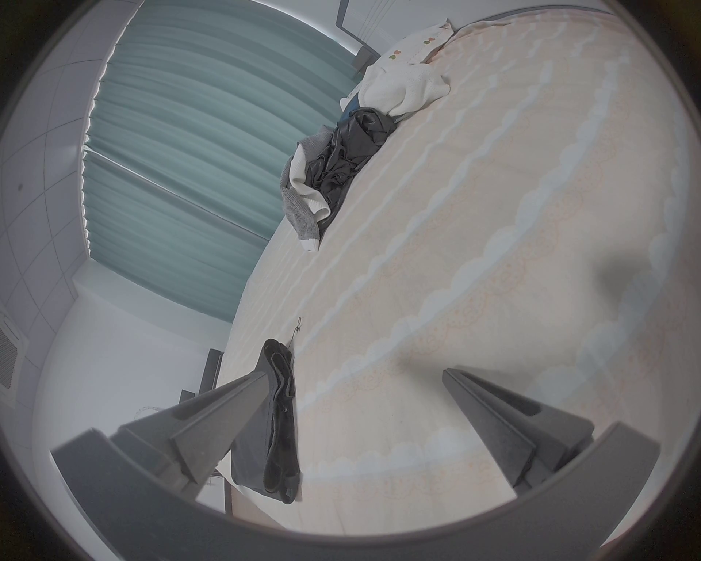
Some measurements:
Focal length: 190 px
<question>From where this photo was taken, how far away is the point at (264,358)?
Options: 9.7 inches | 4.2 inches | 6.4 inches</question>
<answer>9.7 inches</answer>
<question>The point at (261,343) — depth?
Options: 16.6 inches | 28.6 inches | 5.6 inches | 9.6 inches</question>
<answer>16.6 inches</answer>
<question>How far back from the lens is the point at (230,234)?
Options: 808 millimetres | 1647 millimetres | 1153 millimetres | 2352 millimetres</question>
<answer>1647 millimetres</answer>
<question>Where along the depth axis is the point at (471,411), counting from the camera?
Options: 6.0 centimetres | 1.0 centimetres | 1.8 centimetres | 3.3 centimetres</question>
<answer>6.0 centimetres</answer>
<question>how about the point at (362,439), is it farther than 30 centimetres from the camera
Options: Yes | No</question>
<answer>No</answer>
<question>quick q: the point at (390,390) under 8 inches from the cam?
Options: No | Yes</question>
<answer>Yes</answer>
